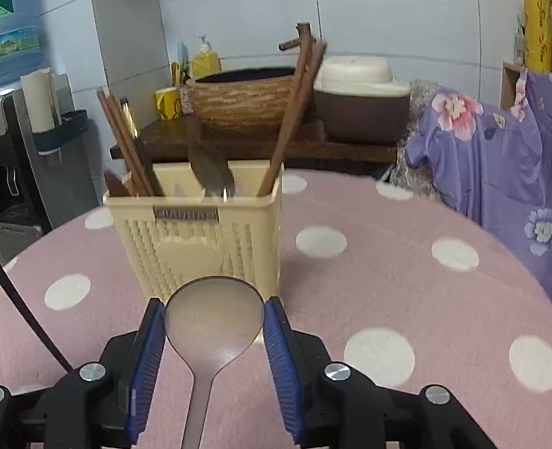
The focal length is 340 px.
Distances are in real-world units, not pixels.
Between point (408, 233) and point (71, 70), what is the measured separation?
1040mm

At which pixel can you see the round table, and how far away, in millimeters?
(411, 261), 412 millimeters

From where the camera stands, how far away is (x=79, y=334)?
0.323 metres

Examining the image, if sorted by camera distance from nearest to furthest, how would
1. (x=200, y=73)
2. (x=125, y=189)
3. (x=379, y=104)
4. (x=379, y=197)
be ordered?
1. (x=125, y=189)
2. (x=379, y=197)
3. (x=379, y=104)
4. (x=200, y=73)

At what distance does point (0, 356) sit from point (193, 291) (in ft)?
1.128

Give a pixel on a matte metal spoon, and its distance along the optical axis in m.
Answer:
[210, 334], 0.122 m

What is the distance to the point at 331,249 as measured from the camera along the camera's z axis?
17.47 inches

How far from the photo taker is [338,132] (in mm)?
781

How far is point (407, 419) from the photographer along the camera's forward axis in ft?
0.224

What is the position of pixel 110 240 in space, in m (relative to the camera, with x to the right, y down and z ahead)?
(-0.255, 0.025, 0.487)

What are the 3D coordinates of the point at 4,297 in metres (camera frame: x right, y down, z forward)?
(-0.376, 0.108, 0.365)

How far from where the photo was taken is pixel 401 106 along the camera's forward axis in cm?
71.1

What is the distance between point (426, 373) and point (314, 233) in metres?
0.255

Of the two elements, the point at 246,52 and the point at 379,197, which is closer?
the point at 379,197

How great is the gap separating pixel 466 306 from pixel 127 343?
14.38 inches

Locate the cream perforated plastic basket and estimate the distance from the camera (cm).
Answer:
(198, 244), 26.2 cm

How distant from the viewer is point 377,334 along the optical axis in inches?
12.61

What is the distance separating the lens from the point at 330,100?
2.409 feet

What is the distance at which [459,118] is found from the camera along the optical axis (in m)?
0.687

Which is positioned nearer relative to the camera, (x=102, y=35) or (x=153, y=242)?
(x=153, y=242)
